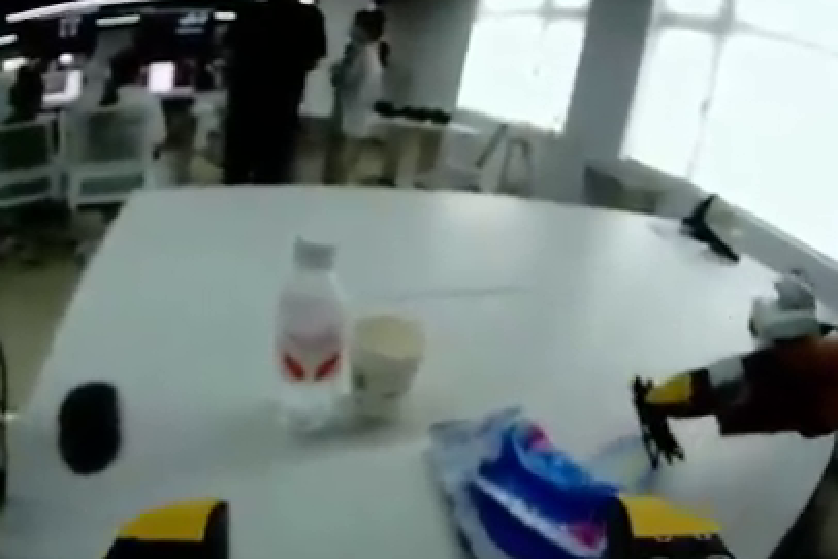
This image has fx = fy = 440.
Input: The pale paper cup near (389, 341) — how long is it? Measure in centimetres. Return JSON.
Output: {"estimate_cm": 9.5}
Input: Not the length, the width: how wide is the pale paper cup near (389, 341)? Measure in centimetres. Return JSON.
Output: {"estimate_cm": 5.8}
